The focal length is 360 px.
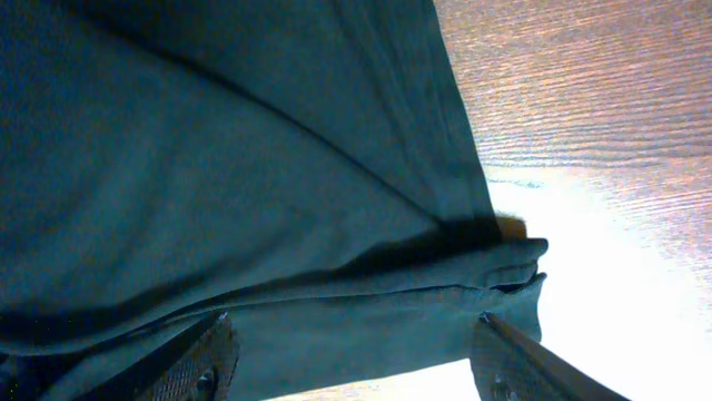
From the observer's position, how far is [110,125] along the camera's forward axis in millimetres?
228

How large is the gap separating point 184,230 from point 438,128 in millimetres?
183

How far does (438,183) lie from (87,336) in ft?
0.888

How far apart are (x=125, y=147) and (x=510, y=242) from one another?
10.27 inches

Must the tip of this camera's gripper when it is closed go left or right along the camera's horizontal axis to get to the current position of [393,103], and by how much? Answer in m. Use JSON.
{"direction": "right", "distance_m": 0.026}

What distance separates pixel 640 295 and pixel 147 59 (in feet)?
1.196

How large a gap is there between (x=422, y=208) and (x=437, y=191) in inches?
0.62

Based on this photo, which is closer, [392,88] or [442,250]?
[392,88]

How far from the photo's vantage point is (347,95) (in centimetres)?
22.9

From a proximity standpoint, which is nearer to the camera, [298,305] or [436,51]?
[436,51]

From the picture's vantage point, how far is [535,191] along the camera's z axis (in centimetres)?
23.9

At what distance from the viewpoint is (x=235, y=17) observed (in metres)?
0.217

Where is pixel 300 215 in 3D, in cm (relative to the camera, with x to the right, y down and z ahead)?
(-3.5, 1.1, 24.1)

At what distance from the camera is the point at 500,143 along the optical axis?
0.234 metres

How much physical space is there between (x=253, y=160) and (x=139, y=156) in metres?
0.073

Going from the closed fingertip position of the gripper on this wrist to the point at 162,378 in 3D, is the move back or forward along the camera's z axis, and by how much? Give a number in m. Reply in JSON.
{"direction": "back", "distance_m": 0.032}

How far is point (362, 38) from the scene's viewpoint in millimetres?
219

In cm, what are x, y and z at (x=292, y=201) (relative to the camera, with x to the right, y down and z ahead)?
(-4.0, 0.1, 24.0)

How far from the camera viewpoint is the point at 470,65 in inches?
8.90

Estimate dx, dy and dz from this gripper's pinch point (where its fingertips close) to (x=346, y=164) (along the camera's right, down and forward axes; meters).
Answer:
(-0.004, -0.057, 0.141)

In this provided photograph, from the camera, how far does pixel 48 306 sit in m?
0.254

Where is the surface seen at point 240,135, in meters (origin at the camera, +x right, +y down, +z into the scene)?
(-0.072, -0.041, 0.232)

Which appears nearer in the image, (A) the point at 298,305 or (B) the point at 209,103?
(B) the point at 209,103

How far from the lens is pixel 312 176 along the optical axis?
237 millimetres

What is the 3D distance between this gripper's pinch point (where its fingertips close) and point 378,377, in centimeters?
19.9
